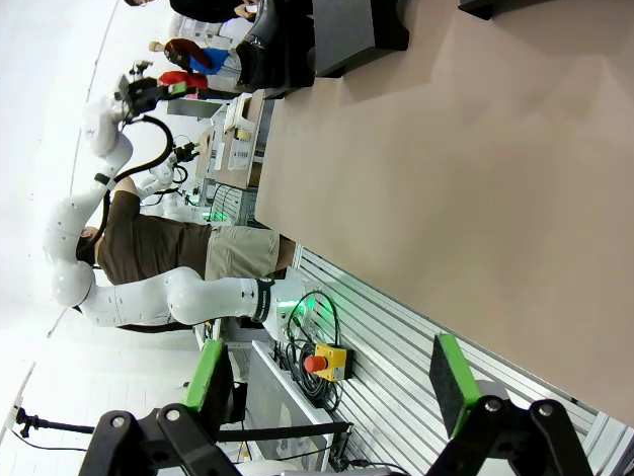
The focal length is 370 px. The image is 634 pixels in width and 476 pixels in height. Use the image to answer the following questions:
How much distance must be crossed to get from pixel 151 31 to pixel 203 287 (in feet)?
17.193

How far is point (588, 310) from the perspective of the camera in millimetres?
248

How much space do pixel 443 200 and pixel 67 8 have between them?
5885 mm

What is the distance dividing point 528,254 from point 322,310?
712mm

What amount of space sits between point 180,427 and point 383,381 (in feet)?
2.254

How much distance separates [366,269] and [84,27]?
561.7 centimetres

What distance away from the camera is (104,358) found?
123.37 inches

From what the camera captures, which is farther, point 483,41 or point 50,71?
point 50,71

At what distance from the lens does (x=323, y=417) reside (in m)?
0.838

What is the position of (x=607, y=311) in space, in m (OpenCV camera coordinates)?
(0.241, 0.059, 0.231)

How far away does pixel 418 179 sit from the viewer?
18.92 inches

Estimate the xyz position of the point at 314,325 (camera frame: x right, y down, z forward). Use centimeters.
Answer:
(-0.7, 24.6, 100.9)

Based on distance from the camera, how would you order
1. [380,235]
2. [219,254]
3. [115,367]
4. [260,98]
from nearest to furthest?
[380,235] → [219,254] → [260,98] → [115,367]

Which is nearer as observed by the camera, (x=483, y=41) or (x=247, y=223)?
(x=483, y=41)

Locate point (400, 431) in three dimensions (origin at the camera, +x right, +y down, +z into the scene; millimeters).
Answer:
(163, 378, 632)

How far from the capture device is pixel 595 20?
0.235m

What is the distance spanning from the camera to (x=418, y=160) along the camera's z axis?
0.486 meters

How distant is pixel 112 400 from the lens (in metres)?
2.532

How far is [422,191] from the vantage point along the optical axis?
1.550 ft

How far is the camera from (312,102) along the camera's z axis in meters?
0.856

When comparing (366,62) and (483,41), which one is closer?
(483,41)

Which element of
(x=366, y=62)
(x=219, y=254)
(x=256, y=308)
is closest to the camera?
(x=366, y=62)

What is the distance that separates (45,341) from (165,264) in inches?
108.16
